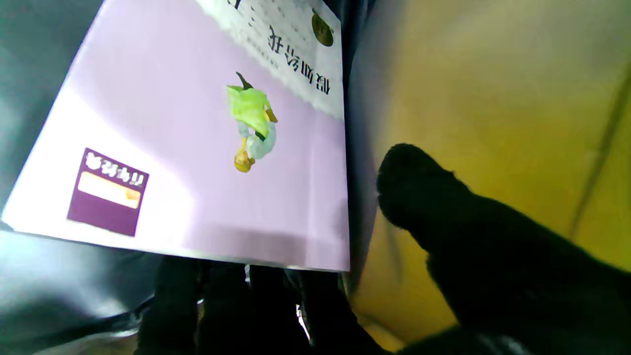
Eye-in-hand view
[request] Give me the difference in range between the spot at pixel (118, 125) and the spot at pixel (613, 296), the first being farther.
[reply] 4 centimeters
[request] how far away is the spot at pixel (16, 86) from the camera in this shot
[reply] 10 centimeters
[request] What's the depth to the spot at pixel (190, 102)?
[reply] 10 centimeters
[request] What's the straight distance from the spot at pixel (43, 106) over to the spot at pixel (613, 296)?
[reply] 17 centimeters
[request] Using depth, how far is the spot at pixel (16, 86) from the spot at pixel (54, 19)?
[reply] 3 centimeters
